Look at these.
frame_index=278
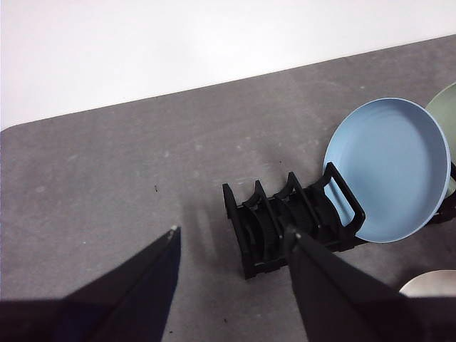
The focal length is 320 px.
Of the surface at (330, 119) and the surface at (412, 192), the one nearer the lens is the surface at (412, 192).
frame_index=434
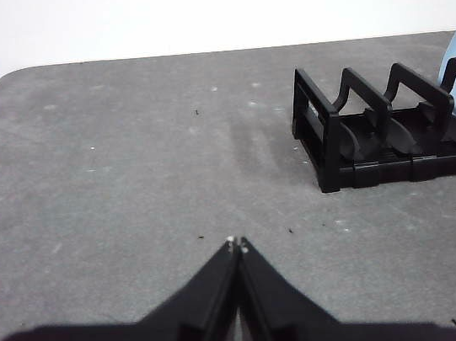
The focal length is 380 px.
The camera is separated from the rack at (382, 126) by 33.5 cm.
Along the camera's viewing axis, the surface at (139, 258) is 29.5 cm out.
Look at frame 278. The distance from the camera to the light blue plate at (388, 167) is 47.2 cm.
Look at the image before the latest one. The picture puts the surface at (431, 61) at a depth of 80.4 cm.
